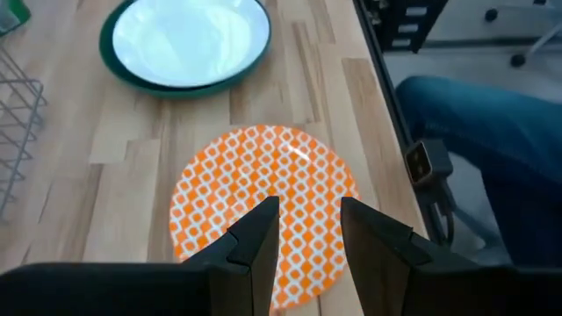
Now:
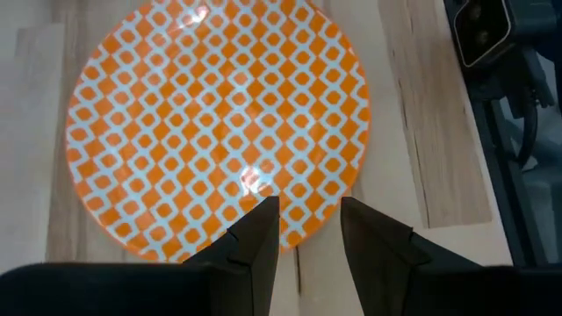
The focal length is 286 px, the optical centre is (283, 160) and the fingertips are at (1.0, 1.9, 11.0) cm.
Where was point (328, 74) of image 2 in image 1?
[336, 188]
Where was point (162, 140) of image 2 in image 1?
[229, 220]
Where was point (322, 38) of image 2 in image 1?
[333, 166]
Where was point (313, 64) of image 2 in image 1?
[327, 181]
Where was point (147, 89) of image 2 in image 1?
[220, 186]
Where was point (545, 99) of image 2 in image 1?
[453, 206]
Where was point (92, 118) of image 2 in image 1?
[185, 203]
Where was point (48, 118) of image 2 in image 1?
[147, 200]
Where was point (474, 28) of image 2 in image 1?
[416, 164]
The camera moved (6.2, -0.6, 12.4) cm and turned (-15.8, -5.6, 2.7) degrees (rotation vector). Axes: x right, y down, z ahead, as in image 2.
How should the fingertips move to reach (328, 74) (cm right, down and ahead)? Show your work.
Same point in image 1: (336, 188)
Lens distortion: small
Corrected for the turn = (336, 188) rotated by (15.8, 5.6, -2.7) degrees = (366, 105)
Disparity in x = 366 - 328 = 38 px
Pixels from centre = 366 - 283 = 83 px
Depth = (focal length * move right - pixels from centre * move ahead) / disparity = (286 * 6.2 - 83 * 12.4) / 38 = (1773.2 - 1029.2) / 38 = 744 / 38 = 19.6 cm
Right of the camera = (x - centre x) * depth / focal length = (328 - 283) * 19.6 / 286 = 3.1 cm
Down from the camera = (y - centre y) * depth / focal length = (74 - 160) * 19.6 / 286 = -5.9 cm
Offset = (right, down, depth) - fingertips = (3.1, -5.9, 19.6) - (1.0, 1.9, 11.0) = (2.1, -7.8, 8.6) cm
Between the fingers? no
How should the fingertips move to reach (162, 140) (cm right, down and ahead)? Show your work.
Same point in image 1: (229, 220)
Lens distortion: small
Corrected for the turn = (229, 220) rotated by (15.8, 5.6, -2.7) degrees = (259, 142)
Disparity in x = 259 - 162 = 97 px
Pixels from centre = 259 - 283 = -24 px
Depth = (focal length * move right - pixels from centre * move ahead) / disparity = (286 * 6.2 - (-24) * 12.4) / 97 = (1773.2 - (-297.6)) / 97 = 2070.8 / 97 = 21.3 cm
Right of the camera = (x - centre x) * depth / focal length = (162 - 283) * 21.3 / 286 = -9.0 cm
Down from the camera = (y - centre y) * depth / focal length = (140 - 160) * 21.3 / 286 = -1.5 cm
Offset = (right, down, depth) - fingertips = (-9.0, -1.5, 21.3) - (1.0, 1.9, 11.0) = (-10.0, -3.4, 10.3) cm
Between the fingers? no
